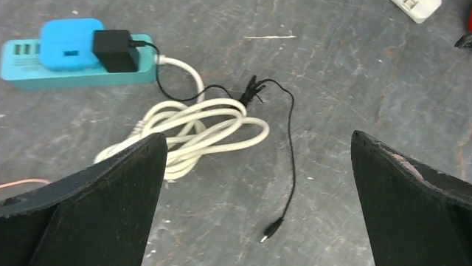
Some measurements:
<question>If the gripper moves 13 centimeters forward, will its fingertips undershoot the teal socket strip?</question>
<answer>Yes.</answer>
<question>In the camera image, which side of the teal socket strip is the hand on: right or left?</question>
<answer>Right.</answer>
